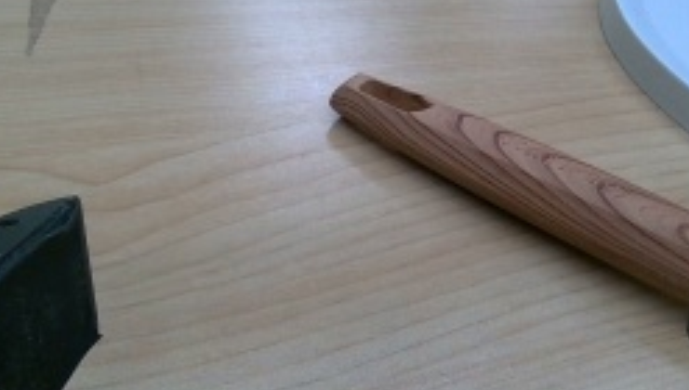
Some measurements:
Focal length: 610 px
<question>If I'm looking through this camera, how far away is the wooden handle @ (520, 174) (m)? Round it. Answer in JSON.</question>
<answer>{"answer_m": 0.15}</answer>
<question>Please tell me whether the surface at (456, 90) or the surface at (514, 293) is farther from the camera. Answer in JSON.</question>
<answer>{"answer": "surface at (456, 90)"}</answer>
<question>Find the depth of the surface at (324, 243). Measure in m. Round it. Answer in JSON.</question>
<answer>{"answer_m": 0.15}</answer>
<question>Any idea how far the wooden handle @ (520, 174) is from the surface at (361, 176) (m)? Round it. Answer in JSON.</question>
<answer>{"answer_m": 0.04}</answer>
